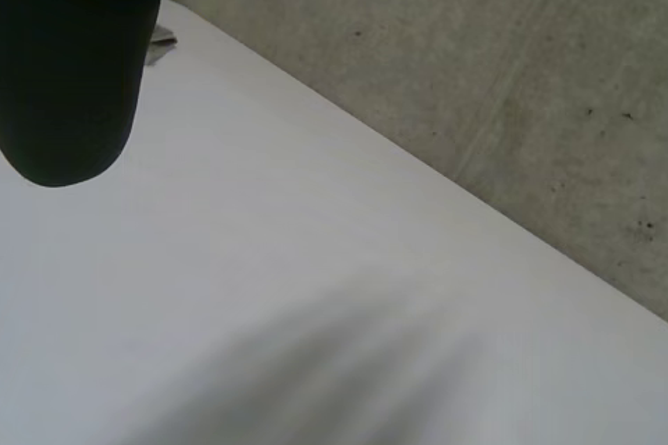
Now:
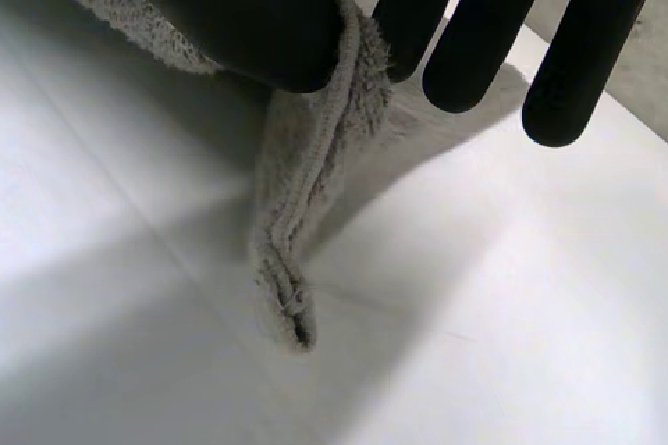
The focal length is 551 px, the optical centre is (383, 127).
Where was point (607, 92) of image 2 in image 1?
[633, 299]
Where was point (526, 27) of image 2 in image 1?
[537, 238]
